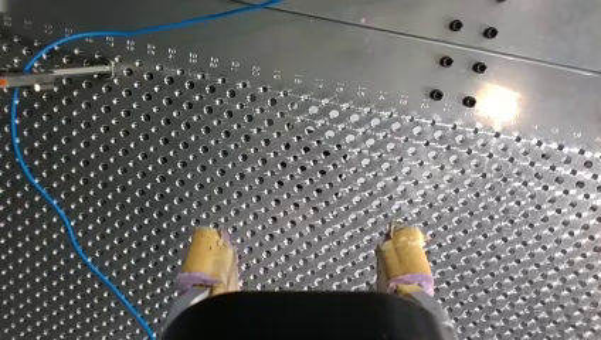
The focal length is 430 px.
Which is the far one, the post seen at column 64, row 70 or the point at column 122, row 109?
A) the post seen at column 64, row 70
B) the point at column 122, row 109

B

the depth at the point at column 357, row 150?
A) 25.3 inches
B) 16.3 inches
C) 39.2 inches

B

What's the distance from my viewpoint to the point at column 279, row 184?
A) 9.4 inches
B) 17.0 inches
C) 30.9 inches
D) 5.2 inches

B

Estimate how far from the lens the point at column 403, row 65 is.
A) 15.2 inches
B) 30.4 inches
C) 21.5 inches

A

How far off is the point at column 393, row 199 from whoever took this picture?
A) 34.9 inches
B) 16.7 inches

B

How far is the point at column 289, row 149 from where the picture was taken?
A) 10.4 inches
B) 16.4 inches
C) 6.6 inches
D) 4.2 inches

B

Estimate the real-world distance between the post seen at column 64, row 70 and the point at column 476, row 101.
A) 13.8 inches
B) 22.4 inches

A

